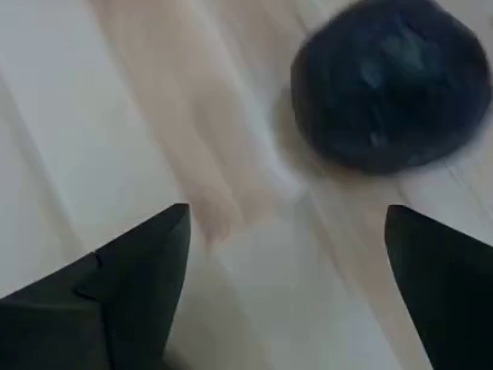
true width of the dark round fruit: 6 centimetres
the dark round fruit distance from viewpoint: 11 centimetres
